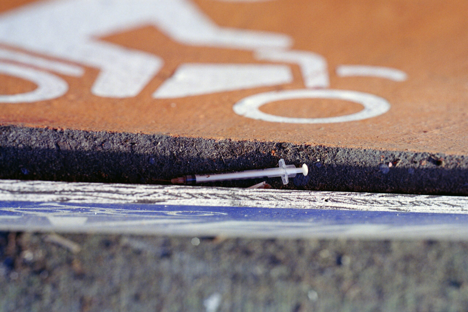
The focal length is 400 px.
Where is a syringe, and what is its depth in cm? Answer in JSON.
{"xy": [246, 174], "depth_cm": 34.4}
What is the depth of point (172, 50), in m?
0.316
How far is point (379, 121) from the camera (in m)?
0.365
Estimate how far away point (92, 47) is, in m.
0.313
